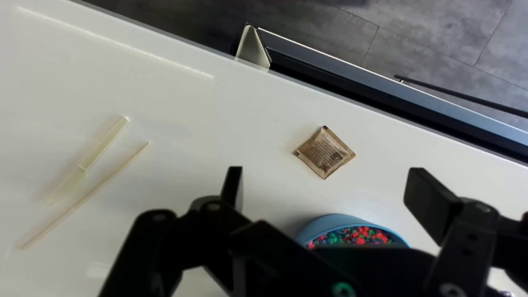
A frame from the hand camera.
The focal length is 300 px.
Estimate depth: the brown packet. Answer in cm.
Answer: 37.0
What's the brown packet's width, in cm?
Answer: 5.1
